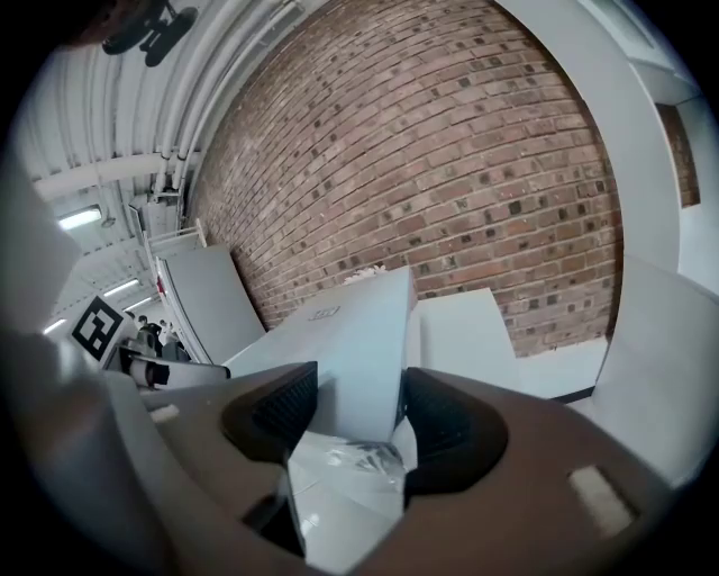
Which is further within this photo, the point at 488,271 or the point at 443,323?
the point at 488,271

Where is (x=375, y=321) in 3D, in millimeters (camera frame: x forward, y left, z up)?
(134, -11, -29)

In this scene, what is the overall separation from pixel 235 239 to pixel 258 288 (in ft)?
1.49

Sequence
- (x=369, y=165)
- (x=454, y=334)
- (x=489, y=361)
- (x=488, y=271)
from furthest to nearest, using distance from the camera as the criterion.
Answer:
(x=369, y=165) > (x=488, y=271) > (x=454, y=334) > (x=489, y=361)

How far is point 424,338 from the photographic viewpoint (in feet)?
1.39

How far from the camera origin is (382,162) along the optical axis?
21.20 inches

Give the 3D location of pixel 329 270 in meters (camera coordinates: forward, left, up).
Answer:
(0.824, 0.159, 0.069)

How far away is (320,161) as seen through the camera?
63.5 cm

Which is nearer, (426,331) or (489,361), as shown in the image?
(489,361)

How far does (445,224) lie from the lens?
527 millimetres

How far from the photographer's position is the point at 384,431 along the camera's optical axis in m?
0.07

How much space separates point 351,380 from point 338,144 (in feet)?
2.61

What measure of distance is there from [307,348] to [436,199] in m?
0.59

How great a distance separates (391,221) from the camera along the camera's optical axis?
60.7 cm

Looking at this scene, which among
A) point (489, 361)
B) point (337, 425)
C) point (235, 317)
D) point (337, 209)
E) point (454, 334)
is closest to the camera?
point (337, 425)

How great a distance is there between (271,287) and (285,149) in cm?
87.3

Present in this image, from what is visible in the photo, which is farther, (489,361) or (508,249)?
(508,249)

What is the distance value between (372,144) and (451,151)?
0.924 feet

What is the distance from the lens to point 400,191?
553 millimetres

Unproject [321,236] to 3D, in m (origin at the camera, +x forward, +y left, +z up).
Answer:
(0.773, 0.189, 0.226)

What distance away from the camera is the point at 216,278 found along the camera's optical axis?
1036 mm

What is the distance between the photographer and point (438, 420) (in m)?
0.06

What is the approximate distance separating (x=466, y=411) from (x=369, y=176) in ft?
2.30
